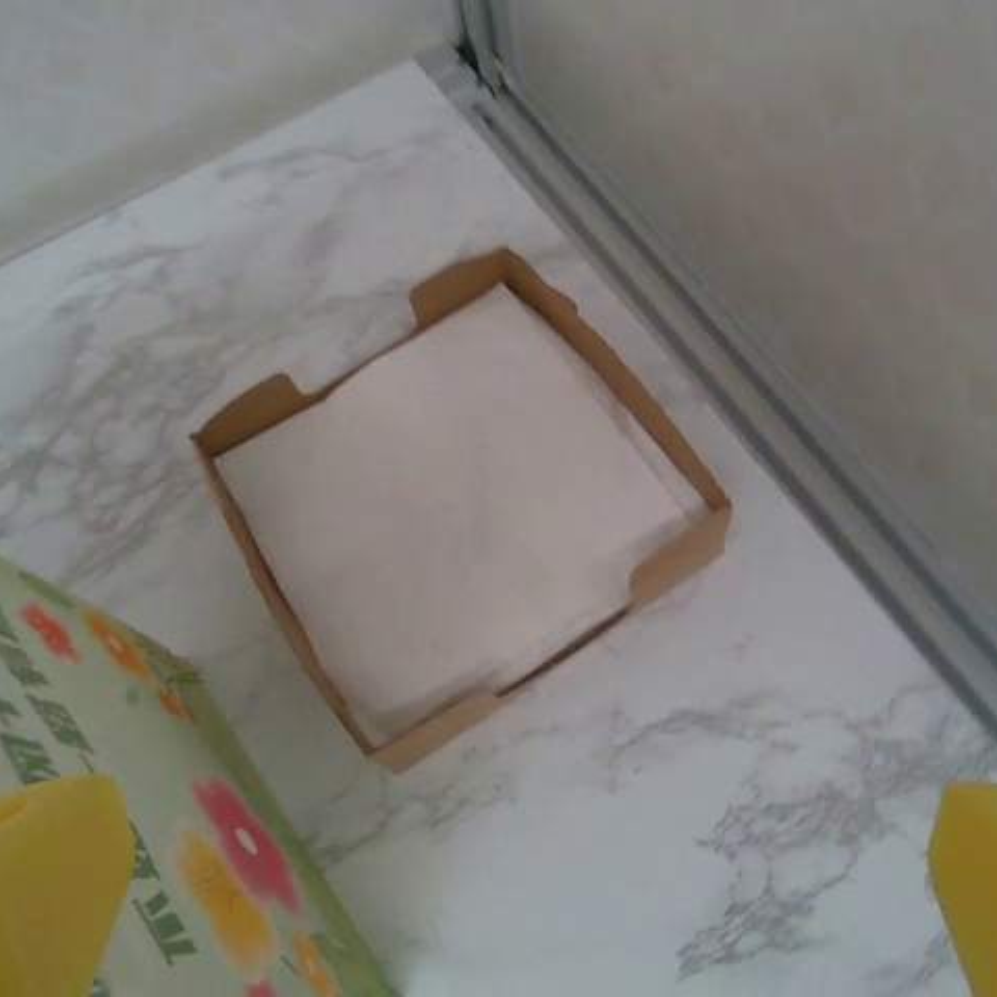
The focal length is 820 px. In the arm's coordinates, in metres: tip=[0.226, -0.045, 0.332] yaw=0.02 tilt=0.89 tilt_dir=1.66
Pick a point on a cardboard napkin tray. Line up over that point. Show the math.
Cardboard napkin tray: at (676, 557)
Going straight down, the gripper lands at: (599, 887)
Error right in the picture ≈ 0.043 m
Error up in the picture ≈ 0.141 m
Picture right, in the arm's axes = (cos(yaw), sin(yaw)) = (cos(0.02), sin(0.02)) = (1.000, 0.020)
Picture up, in the arm's axes = (-sin(yaw), cos(yaw)) = (-0.020, 1.000)
Move = error right × picture right + error up × picture up = 0.043 × (1.000, 0.020) + 0.141 × (-0.020, 1.000) = (0.040, 0.142) m
Target = tip + move = (0.226, -0.045) + (0.040, 0.142) = (0.266, 0.097) m
Length of the move = √(0.040² + 0.142²) = 0.148 m
Lined up to begin with (within 0.02 m)? 0.148 ≥ 0.02, so no
